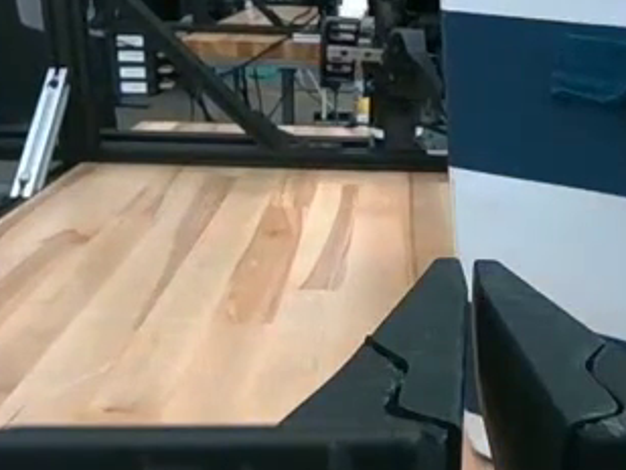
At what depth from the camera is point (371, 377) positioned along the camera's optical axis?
0.07 m

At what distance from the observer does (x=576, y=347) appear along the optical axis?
0.07m

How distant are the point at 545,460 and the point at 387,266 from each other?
0.47 meters

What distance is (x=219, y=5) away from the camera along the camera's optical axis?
2051 millimetres

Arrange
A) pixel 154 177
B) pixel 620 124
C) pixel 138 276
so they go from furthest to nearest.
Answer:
pixel 154 177, pixel 138 276, pixel 620 124

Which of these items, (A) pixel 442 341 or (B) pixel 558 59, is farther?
(B) pixel 558 59

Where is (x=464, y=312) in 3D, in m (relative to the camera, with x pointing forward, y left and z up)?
(0.084, -0.020, -0.010)

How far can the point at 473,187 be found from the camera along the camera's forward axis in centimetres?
27.3

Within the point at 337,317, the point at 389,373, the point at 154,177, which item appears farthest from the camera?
the point at 154,177

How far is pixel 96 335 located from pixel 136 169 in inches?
13.46

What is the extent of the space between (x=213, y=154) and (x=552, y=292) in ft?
1.84

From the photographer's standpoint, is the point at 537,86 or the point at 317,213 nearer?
the point at 537,86

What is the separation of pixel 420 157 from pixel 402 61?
0.21m

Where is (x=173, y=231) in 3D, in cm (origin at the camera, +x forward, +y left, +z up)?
(60.7, 11.9, 0.4)

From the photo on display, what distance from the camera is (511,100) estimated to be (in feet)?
0.81

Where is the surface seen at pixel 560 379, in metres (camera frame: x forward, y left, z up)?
(0.065, -0.025, -0.015)

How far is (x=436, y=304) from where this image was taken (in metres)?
0.09

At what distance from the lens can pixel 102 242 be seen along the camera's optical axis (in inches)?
23.38

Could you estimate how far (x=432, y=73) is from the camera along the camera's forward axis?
53.9cm

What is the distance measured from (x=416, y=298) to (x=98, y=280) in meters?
0.47

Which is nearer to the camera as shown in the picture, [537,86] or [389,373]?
[389,373]

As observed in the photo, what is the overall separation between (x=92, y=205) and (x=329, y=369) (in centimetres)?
35.7

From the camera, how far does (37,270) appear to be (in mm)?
550
